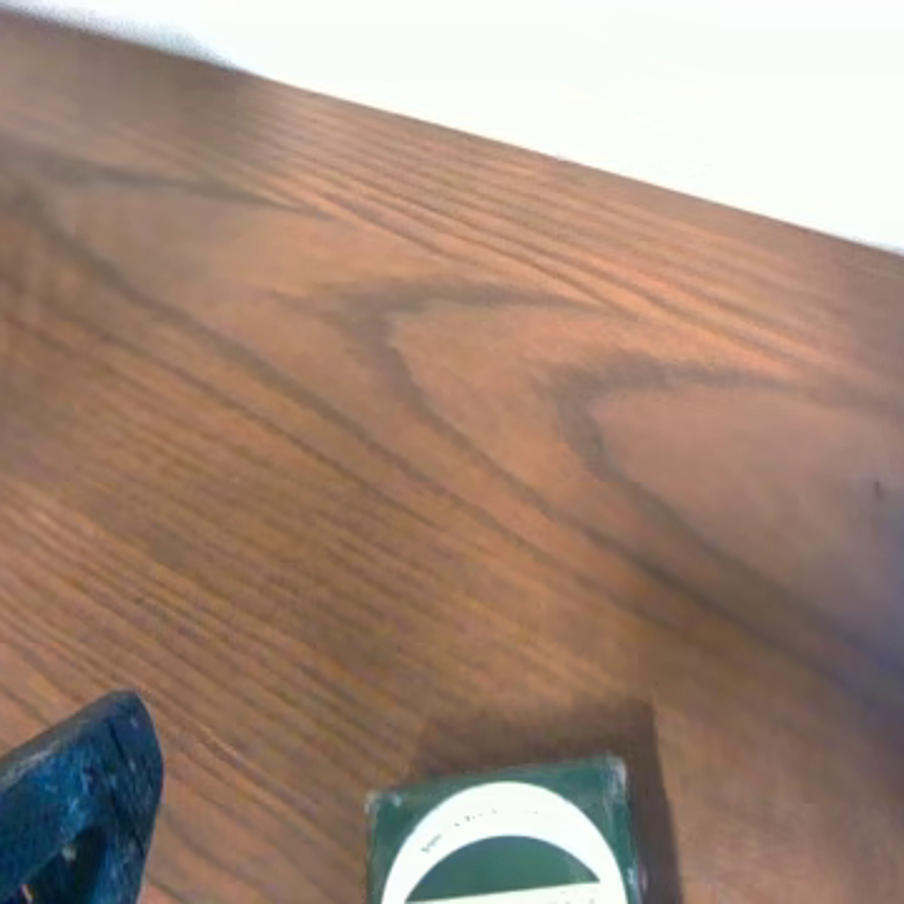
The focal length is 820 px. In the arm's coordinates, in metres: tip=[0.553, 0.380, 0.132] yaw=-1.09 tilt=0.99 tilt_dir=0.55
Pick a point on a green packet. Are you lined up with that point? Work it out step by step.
Green packet: pixel (511, 837)
Going straight down, the gripper lands at: (604, 849)
Gap right in the picture ≈ -0.021 m
Gap up in the picture ≈ 0.002 m
Picture right, in the arm's axes = (cos(yaw), sin(yaw)) = (cos(-1.09), sin(-1.09)) = (0.462, -0.887)
Picture up, in the arm's axes = (-sin(yaw), cos(yaw)) = (0.887, 0.462)
Move = gap right × picture right + gap up × picture up = -0.021 × (0.462, -0.887) + 0.002 × (0.887, 0.462) = (-0.008, 0.020) m
Goal = tip + move = (0.553, 0.380) + (-0.008, 0.020) = (0.545, 0.400) m
Length of the move = √((-0.008)² + 0.020²) = 0.022 m
Lined up (within 0.02 m)? 0.022 ≥ 0.02, so no
